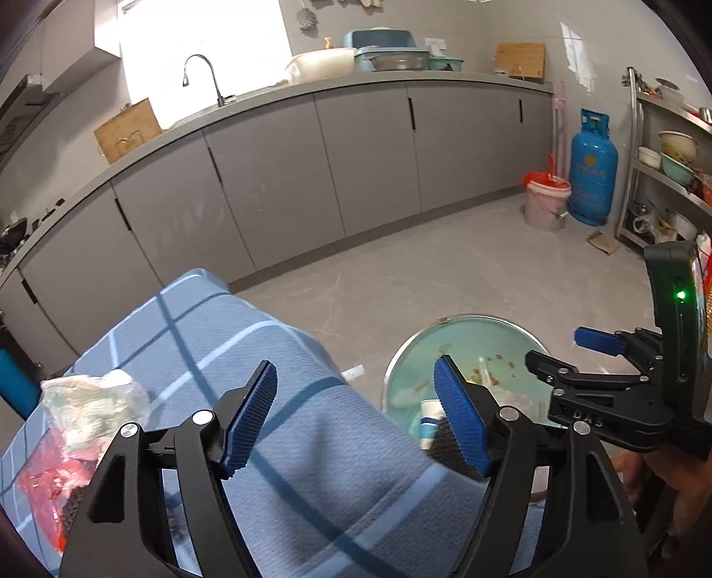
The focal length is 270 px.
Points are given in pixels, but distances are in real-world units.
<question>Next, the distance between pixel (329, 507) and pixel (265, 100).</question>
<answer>About 105.8 centimetres.</answer>
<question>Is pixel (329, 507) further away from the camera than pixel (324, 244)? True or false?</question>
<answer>False.</answer>
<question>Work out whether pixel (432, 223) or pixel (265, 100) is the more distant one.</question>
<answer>Pixel (432, 223), by depth.</answer>
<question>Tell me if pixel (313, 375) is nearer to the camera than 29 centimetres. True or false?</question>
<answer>True.</answer>
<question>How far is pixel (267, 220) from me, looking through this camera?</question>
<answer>About 103.7 centimetres.</answer>
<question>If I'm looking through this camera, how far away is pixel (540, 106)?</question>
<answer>I'd say 113.6 centimetres.</answer>
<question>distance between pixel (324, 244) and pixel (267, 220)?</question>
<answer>I'd say 28.1 centimetres.</answer>
